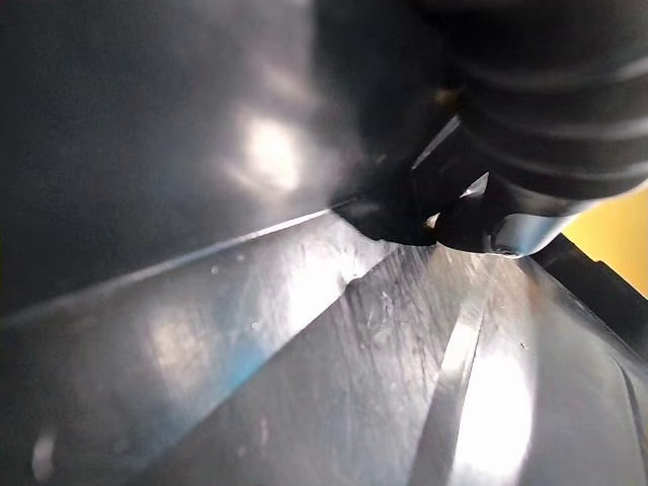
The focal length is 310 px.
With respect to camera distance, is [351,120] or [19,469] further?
[351,120]

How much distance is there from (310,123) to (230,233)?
27mm

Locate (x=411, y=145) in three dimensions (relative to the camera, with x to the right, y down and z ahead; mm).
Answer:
(22, -30, 85)

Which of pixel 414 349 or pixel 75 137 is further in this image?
pixel 414 349

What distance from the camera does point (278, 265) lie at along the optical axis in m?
0.068

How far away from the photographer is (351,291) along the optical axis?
75 millimetres

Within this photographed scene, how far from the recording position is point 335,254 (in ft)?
0.257

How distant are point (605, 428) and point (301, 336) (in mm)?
116

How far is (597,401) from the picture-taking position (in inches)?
4.36

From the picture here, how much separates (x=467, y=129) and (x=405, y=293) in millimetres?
43

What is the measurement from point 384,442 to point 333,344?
2.0 cm

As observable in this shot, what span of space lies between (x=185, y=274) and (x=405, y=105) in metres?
0.057

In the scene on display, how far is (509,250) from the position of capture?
0.273ft

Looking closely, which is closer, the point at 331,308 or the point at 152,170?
the point at 152,170

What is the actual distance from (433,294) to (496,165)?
42 millimetres

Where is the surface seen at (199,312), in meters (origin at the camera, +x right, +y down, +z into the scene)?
(-0.023, 0.011, 0.053)

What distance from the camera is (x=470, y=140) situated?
2.51 inches

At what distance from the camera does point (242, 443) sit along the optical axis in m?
0.045

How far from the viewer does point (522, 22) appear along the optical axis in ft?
0.139

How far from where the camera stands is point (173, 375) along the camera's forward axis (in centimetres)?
4.6

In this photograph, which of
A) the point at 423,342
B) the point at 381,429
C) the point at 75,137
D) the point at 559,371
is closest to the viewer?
the point at 75,137

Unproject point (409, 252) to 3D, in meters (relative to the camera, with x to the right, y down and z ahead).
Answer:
(0.024, 0.000, 0.097)

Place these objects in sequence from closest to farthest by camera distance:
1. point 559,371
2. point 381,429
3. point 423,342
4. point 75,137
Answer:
point 75,137 < point 381,429 < point 423,342 < point 559,371
